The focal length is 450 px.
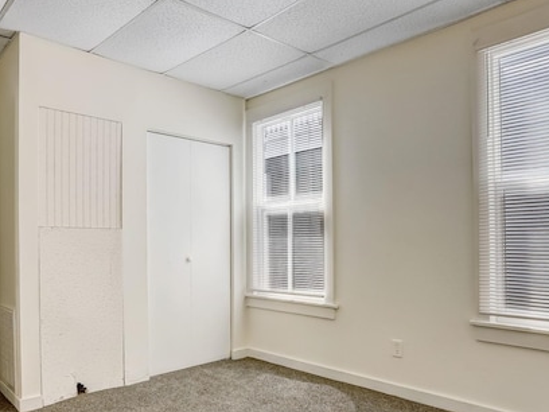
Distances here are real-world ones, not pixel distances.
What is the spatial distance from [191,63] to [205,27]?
634 millimetres

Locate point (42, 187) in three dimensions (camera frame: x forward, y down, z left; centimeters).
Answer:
(313, -12, 164)

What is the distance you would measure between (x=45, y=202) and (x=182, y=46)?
1.50m

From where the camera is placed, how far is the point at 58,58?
129 inches

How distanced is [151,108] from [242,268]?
1.71 m

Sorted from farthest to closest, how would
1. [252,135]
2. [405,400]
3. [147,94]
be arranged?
[252,135] → [147,94] → [405,400]

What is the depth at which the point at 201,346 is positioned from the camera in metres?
4.01

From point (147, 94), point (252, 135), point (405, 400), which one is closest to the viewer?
point (405, 400)

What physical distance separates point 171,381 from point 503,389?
2.39 m

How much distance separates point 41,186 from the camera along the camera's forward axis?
3.12 meters

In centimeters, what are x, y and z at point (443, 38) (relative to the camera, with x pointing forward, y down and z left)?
(312, -112, -113)

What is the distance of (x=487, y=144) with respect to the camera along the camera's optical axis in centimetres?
286

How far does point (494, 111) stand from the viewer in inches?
112

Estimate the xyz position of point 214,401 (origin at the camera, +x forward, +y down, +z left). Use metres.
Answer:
(3.05, 1.38, 0.42)

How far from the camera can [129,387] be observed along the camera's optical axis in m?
3.36

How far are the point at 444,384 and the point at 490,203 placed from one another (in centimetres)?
123

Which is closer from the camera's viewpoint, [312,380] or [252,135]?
[312,380]

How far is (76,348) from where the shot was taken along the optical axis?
3.18 m

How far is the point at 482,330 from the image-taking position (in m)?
2.79

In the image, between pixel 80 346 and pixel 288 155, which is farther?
pixel 288 155

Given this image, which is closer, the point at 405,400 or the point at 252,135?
the point at 405,400

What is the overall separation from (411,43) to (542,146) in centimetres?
117

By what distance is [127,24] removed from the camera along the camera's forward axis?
3020mm
